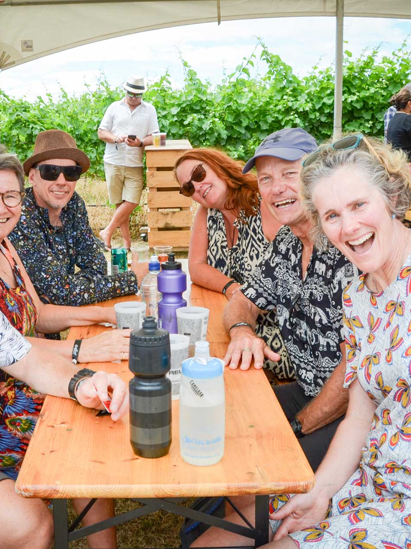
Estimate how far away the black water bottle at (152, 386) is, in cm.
138.8
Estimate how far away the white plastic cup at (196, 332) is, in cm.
194.4
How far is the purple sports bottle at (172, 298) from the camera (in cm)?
211.3
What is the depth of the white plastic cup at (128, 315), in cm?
220.3
